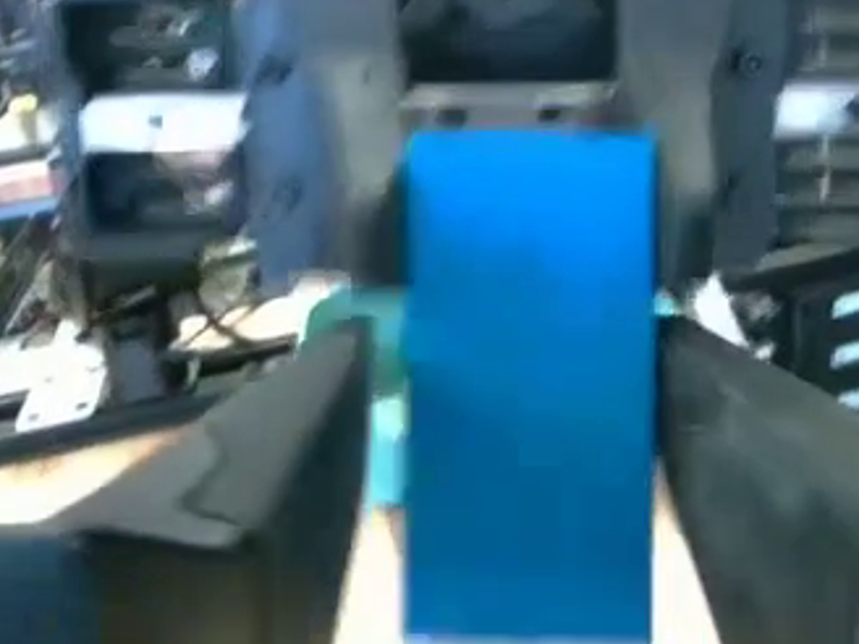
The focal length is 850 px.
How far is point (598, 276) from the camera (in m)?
0.10
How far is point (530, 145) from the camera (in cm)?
10.0
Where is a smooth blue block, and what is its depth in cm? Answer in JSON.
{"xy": [530, 202], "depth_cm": 10.0}
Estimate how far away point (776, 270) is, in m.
0.65
